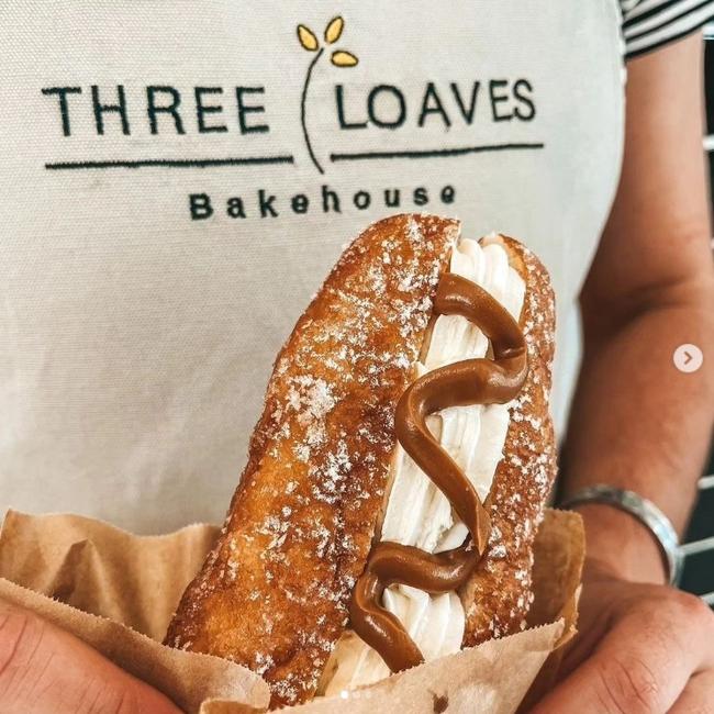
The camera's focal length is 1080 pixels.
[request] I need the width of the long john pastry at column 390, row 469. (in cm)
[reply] Best guess: 8.1 cm.
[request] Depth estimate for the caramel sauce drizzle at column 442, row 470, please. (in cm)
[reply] 28.9 cm or so.
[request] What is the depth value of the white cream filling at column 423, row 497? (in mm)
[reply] That's 300 mm.
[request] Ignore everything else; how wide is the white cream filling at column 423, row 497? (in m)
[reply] It measures about 0.027 m.
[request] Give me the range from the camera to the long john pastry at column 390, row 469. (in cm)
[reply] Roughly 30.0 cm from the viewpoint.
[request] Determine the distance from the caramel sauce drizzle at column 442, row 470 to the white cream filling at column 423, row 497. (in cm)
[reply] My estimate is 1.5 cm.
